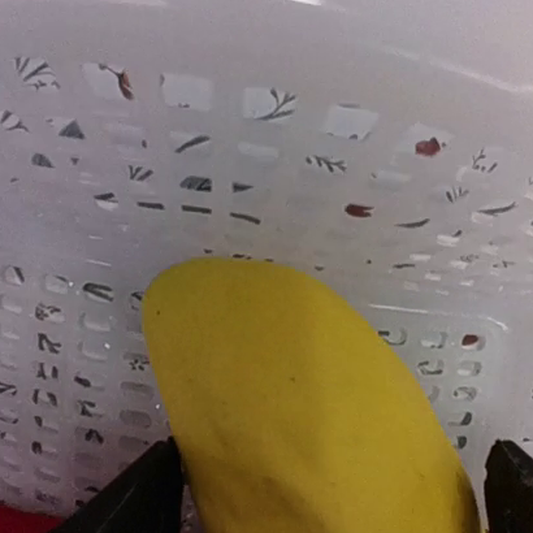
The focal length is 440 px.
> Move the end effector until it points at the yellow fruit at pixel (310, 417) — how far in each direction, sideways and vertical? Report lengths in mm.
5 millimeters left, then 16 millimeters up
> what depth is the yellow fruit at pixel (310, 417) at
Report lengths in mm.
89 millimeters
